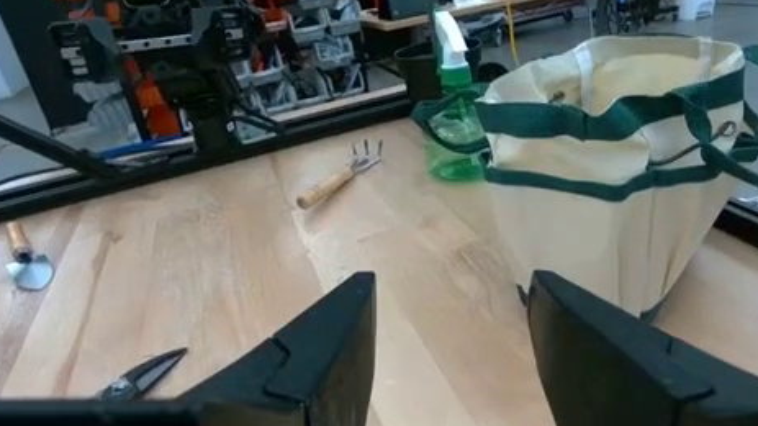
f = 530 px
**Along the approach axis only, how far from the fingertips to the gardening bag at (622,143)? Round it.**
15 centimeters along the approach axis.

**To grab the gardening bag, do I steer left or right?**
Confirmed: right.

